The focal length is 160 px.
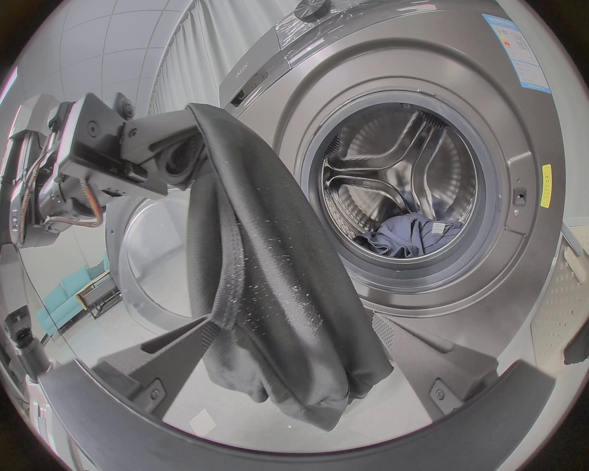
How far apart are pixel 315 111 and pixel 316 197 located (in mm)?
162

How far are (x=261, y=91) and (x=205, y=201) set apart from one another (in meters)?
0.294

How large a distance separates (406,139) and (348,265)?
1.277 feet

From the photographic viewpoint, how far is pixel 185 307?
32.0 centimetres

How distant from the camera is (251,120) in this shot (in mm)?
288

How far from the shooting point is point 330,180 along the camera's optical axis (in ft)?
1.885

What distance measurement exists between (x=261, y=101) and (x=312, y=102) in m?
0.109

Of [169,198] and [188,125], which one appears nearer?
[188,125]

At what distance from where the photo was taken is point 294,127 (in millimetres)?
254

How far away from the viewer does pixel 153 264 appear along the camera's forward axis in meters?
0.269

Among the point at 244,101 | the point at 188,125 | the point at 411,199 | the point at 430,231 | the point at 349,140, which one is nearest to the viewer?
the point at 188,125

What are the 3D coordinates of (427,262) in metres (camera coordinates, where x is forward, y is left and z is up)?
(0.261, -0.262, -0.054)

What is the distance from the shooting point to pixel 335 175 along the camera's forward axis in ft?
1.816

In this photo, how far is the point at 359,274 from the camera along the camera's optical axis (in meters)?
0.313

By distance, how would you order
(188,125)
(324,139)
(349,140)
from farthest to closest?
1. (349,140)
2. (324,139)
3. (188,125)

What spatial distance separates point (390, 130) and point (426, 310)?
471 mm

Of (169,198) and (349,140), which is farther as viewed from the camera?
(349,140)

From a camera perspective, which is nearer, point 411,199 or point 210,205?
point 210,205

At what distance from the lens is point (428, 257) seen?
0.880 feet

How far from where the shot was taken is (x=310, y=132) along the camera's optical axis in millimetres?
242

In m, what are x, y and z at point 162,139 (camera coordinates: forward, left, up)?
(0.073, 0.082, 0.059)

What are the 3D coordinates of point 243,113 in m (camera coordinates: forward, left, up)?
(0.290, 0.110, 0.264)

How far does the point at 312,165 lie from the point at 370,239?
0.271 meters
